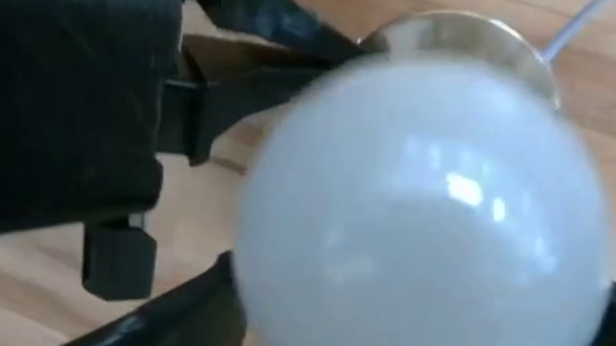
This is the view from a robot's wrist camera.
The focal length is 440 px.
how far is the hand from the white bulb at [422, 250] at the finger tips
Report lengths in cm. 3.8
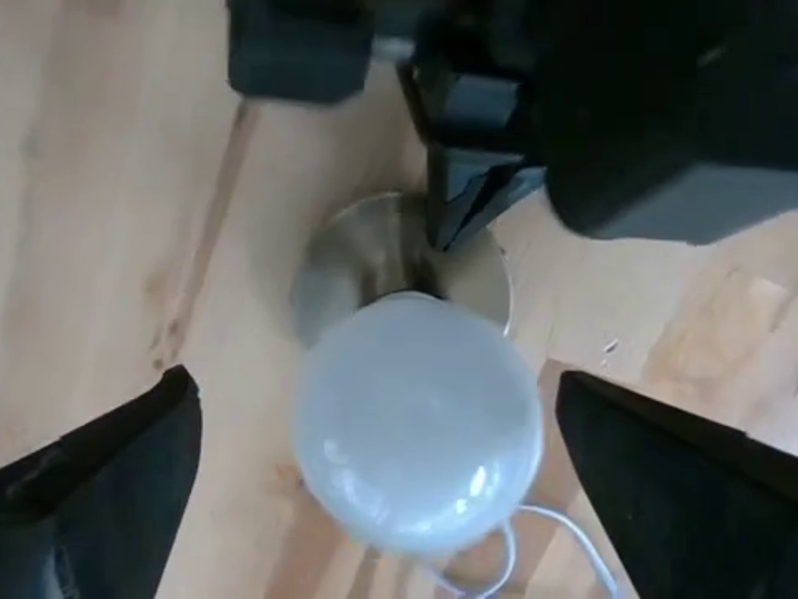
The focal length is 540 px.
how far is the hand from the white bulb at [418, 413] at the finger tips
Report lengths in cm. 1.1
